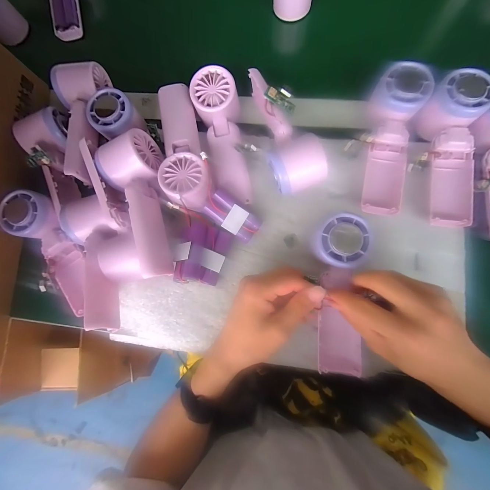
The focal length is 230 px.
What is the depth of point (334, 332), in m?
0.233
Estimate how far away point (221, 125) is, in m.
0.263
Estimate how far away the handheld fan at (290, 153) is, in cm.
27.2
